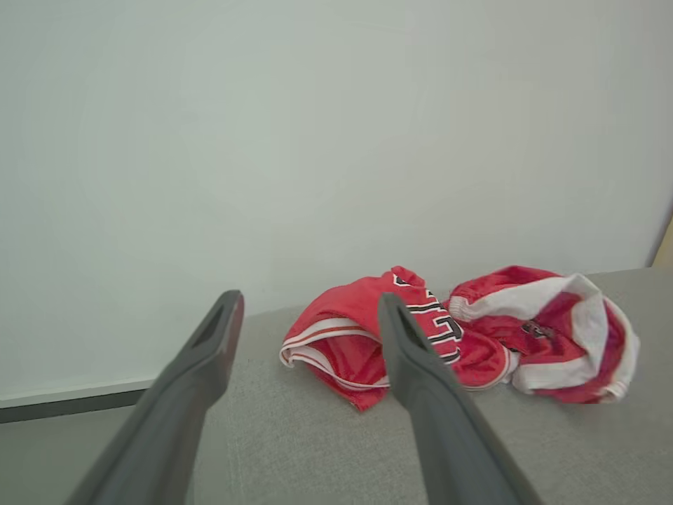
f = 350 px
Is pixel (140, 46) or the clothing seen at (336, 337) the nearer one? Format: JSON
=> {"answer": "clothing seen at (336, 337)"}
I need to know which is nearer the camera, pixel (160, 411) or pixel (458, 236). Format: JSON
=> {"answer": "pixel (160, 411)"}
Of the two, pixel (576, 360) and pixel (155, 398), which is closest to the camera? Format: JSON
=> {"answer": "pixel (155, 398)"}
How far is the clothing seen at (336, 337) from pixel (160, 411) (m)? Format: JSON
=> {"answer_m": 0.251}
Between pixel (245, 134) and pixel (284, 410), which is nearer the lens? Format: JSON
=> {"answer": "pixel (284, 410)"}
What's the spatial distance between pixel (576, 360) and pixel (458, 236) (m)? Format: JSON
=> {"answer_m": 0.574}
